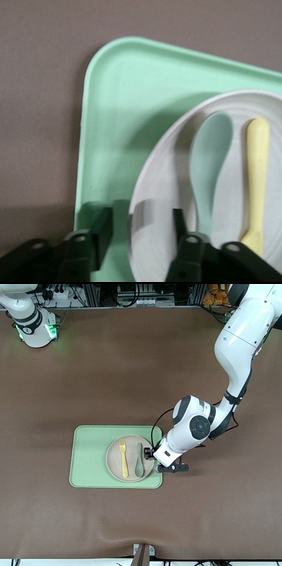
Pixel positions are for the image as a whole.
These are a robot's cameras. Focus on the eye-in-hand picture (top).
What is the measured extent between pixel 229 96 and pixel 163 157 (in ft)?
0.21

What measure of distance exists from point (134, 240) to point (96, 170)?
0.05m

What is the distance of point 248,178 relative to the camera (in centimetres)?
19.5

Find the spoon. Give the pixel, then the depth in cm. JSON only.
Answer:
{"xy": [207, 171], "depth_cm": 15.9}

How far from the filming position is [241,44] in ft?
0.62

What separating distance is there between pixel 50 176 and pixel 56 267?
0.06 meters

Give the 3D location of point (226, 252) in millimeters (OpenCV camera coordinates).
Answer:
(40, 53, 105)

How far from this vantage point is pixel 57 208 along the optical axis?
156mm

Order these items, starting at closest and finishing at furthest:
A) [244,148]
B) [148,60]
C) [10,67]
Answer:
[10,67], [148,60], [244,148]

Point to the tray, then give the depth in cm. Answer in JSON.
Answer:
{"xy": [119, 117], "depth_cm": 15.7}

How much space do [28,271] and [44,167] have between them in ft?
0.21

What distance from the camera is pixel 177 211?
15.2 centimetres

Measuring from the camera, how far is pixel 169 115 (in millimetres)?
169

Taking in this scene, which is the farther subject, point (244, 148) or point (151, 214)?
point (244, 148)

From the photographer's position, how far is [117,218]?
16.5 centimetres

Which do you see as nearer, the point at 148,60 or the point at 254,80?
the point at 148,60

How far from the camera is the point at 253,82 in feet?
0.63

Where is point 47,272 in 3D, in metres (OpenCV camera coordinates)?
(-0.044, 0.061, 0.108)

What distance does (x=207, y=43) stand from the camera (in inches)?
6.98
